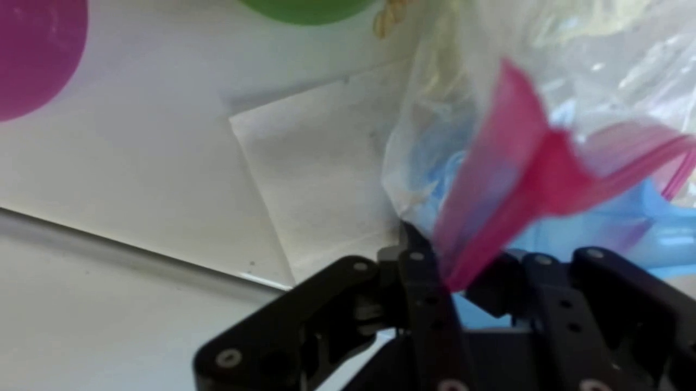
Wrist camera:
which of pixel (337,180) and pixel (422,257) does the camera see from farther away Pixel (337,180).
Taking 30 centimetres as the threshold, is pixel (19,257) beyond it from the camera? Yes or no? No.
Pixel (248,60) closer than pixel (421,180)? Yes or no? Yes.
Measure how far pixel (421,180) and pixel (422,257) are from each other. Say it as you would aloud. Five centimetres.
What is the distance between the camera and pixel (61,139)? Say it as you would aloud. Fourteen centimetres.
Give me the depth of pixel (55,289). Say it as you would aloud. Fifteen centimetres.
